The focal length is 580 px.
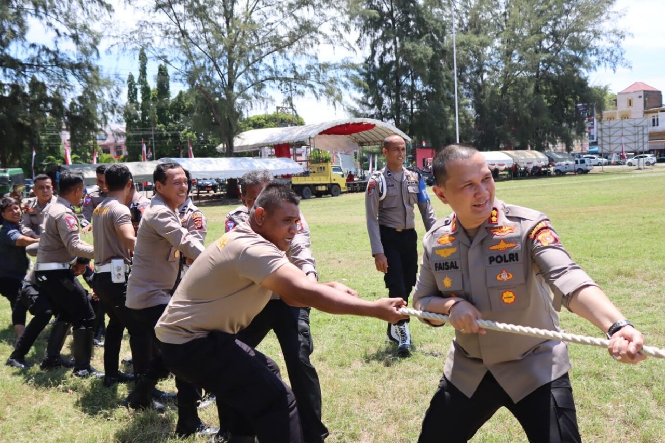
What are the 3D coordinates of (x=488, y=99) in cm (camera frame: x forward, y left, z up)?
(5481, -1436, 1122)

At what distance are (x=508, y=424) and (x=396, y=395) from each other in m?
0.97

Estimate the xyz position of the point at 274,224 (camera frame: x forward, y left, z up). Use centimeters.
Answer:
(305, 31, -2)

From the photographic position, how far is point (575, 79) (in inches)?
2137

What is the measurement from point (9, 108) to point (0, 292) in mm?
25069

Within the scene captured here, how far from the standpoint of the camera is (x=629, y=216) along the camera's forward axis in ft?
53.3

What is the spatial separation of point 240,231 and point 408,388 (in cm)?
267

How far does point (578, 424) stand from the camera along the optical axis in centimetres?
422

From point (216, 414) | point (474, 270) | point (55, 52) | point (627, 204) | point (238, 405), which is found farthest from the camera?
point (55, 52)

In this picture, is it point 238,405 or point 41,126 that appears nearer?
point 238,405

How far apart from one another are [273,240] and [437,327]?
4275 mm

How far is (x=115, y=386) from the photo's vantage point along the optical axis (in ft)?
17.9

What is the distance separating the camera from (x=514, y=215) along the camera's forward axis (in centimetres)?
261

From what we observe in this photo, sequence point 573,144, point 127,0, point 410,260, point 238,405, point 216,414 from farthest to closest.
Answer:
point 573,144, point 127,0, point 410,260, point 216,414, point 238,405

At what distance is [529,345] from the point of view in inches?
99.7

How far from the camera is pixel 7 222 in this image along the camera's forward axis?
6.93 m

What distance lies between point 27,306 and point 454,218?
5.47 metres

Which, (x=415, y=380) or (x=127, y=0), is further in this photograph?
(x=127, y=0)

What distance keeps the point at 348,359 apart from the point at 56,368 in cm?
310

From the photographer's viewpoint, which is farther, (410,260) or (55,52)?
(55,52)

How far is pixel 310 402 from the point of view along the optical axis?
397 cm

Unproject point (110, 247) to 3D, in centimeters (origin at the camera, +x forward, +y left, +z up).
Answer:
(503, 195, -23)

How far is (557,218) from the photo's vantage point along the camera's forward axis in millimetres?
16890
